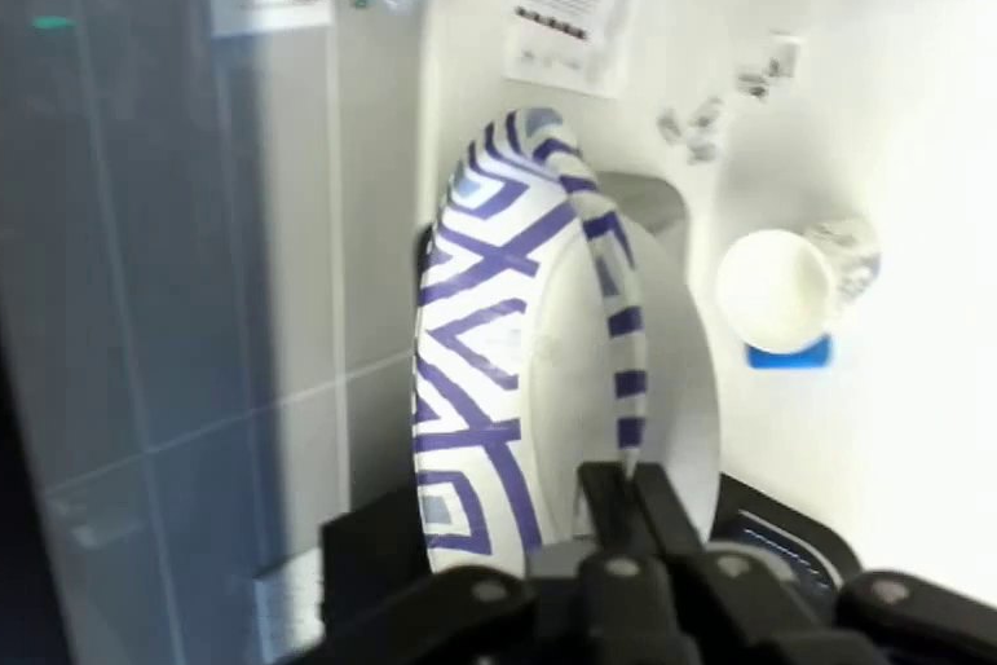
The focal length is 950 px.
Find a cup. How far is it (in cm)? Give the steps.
Position in the image: (792, 278)
Opposite edges: (718, 300), (875, 278)
Span in pixels = √((875 − 718)² + (300 − 278)²) = 159 px
True span ≈ 11.4 cm
Depth = focal length × true span / span in pixels = 950 × 11.4 / 159 = 68.1 cm
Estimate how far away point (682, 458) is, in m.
0.18
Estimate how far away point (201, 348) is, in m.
0.82
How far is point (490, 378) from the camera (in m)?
0.21
